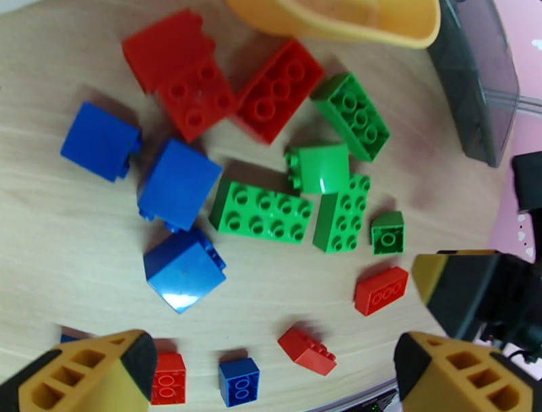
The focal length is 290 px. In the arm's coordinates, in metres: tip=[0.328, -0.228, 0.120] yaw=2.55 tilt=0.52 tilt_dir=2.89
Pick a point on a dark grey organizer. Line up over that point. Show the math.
Dark grey organizer: at (474, 81)
Spot straight below the gripper: (208, 258)
Offset right in the picture ≈ 0.262 m
Offset up in the picture ≈ 0.140 m
Picture right, in the arm's axes = (cos(yaw), sin(yaw)) = (cos(2.55), sin(2.55)) = (-0.830, 0.558)
Picture up, in the arm's axes = (-sin(yaw), cos(yaw)) = (-0.558, -0.830)
Move = offset right · picture right + offset up · picture up = 0.262 · (-0.830, 0.558) + 0.140 · (-0.558, -0.830) = (-0.296, 0.030) m
Target = tip + move = (0.328, -0.228) + (-0.296, 0.030) = (0.032, -0.198) m
Length of the move = √((-0.296)² + 0.030²) = 0.298 m
Lined up already (within 0.02 m)? 0.298 ≥ 0.02, so no
